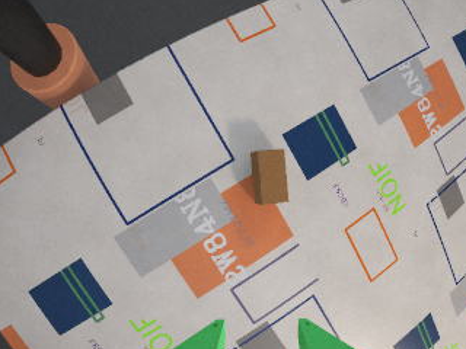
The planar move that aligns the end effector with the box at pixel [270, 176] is 1.3 cm right and 2.5 cm up.
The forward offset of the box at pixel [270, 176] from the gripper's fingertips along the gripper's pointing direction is 26.8 cm.
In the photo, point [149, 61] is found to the left of the gripper.
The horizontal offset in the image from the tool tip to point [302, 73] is 5.8 cm right.
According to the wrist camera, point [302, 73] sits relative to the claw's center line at 15.3 cm up.
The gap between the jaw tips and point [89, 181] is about 31.4 cm.
